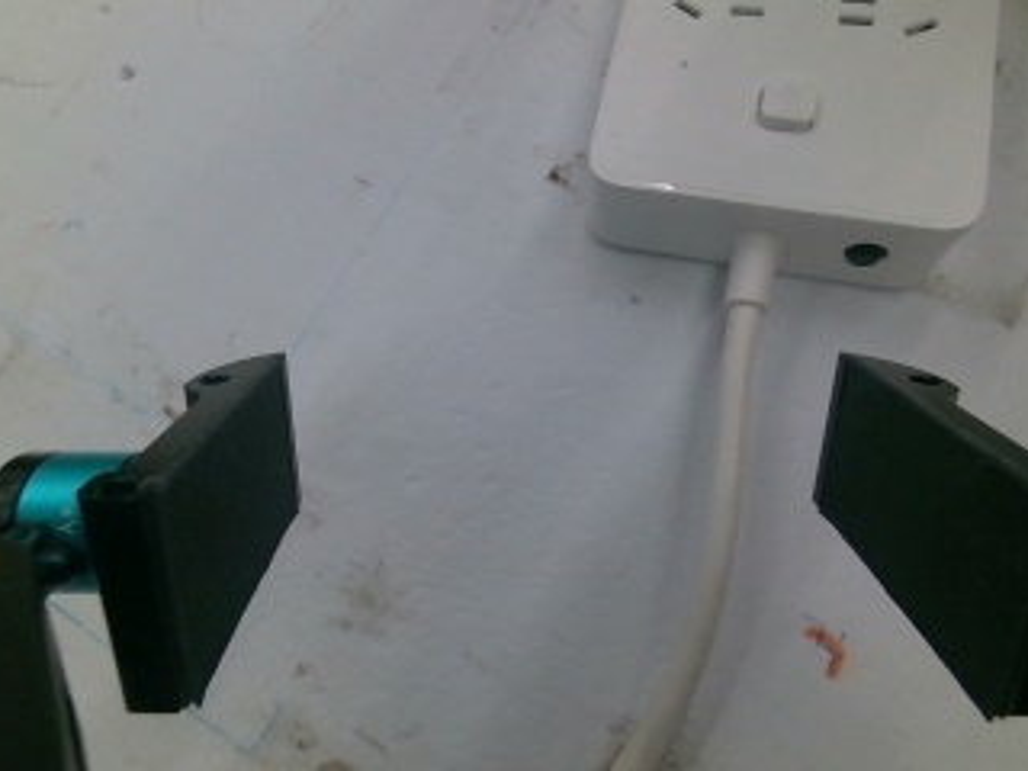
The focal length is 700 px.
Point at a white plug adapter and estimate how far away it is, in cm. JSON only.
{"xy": [795, 123], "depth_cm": 15.7}
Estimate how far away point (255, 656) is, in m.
0.170
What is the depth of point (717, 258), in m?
0.178
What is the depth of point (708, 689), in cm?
15.4
